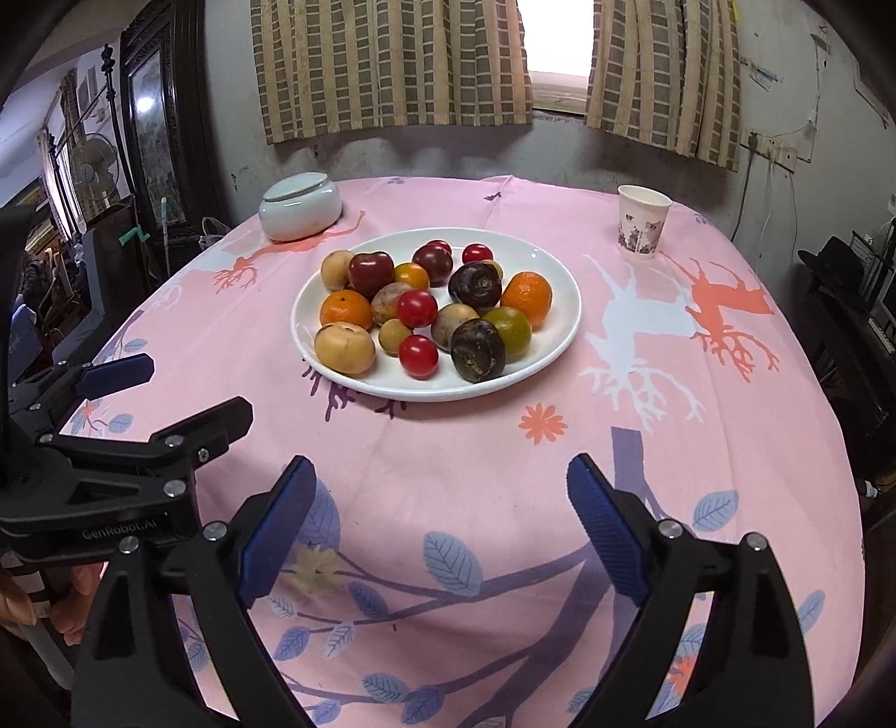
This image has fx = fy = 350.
[request] Suppose a leash fixed at the camera lets a toy go as far as the tan round fruit at (343, 347) at most. Could the toy get to the pale ceramic jar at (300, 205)?
[reply] no
[request] The pale ceramic jar never gets reached by a sideways scan starting at the image centre if the scan goes which way, left or right?
[reply] right
[request] If the camera can't move and both are equally far away, which of the tan round fruit at (343, 347) or the pale ceramic jar would need a more telephoto setting to fill the picture?
[reply] the tan round fruit
[request] Reading across the image the way English is read, which one comes earlier, the paper cup or the tan round fruit at (343, 347)?
[reply] the tan round fruit
[request] To put the pale ceramic jar on the opposite side of the paper cup in the camera's view, should it be moved left or right?
[reply] right
[request] Compared with the pale ceramic jar, is the tan round fruit at (343, 347) the object that calls for a wider grip from the robot hand?
[reply] no
